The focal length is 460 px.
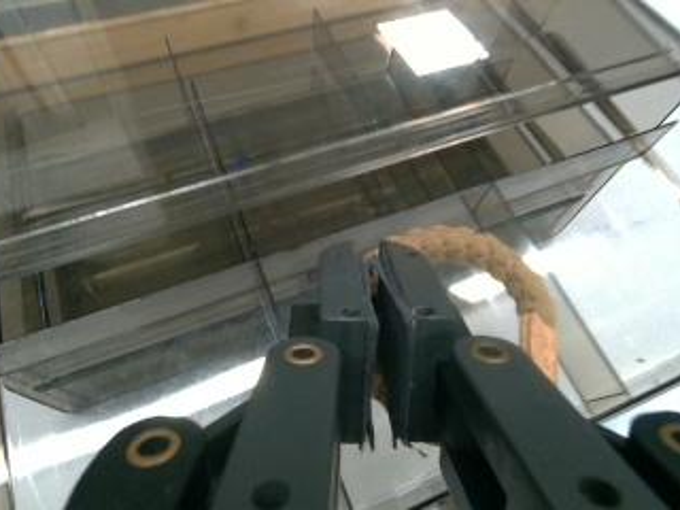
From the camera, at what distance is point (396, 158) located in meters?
0.12

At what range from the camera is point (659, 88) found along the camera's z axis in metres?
0.15

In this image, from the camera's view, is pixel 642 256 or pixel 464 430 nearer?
pixel 464 430

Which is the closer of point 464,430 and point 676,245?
point 464,430

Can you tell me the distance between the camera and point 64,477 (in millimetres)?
169

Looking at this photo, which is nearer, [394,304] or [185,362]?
[394,304]

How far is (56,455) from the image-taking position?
0.17 m

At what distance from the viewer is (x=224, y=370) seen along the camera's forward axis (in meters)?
0.19

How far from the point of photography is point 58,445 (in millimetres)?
173

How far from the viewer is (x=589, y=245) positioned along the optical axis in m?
0.24

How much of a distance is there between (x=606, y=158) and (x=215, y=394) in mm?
170

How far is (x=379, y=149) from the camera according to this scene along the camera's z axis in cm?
11.8

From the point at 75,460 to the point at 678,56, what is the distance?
0.25 meters

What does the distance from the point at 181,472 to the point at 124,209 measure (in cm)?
7.2

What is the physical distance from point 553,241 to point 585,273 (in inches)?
0.83

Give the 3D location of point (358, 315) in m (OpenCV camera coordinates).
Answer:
(0.003, 0.010, 0.079)

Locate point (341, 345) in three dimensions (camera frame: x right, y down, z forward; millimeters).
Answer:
(0, 15, 79)
